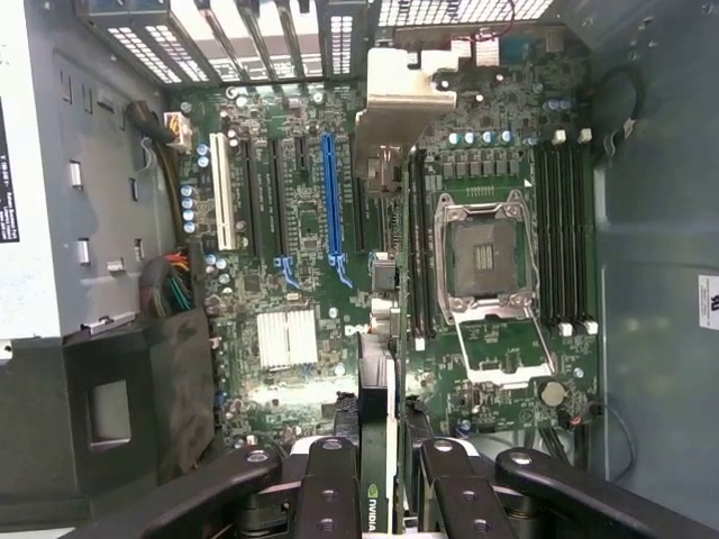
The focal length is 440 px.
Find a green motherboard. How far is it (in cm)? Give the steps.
Position in the image: (283, 281)
Edges: (205, 253), (592, 231)
Apparent size = sqrt((592 - 205)**2 + (253 - 231)**2) = 388 px
Physical size ~ 30.4 cm
Distance from the camera = focal length * physical size / apparent size = 440 * 30.4 / 388 = 34.5 cm
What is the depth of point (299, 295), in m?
0.344
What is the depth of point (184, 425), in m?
0.271
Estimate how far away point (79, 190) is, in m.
0.221
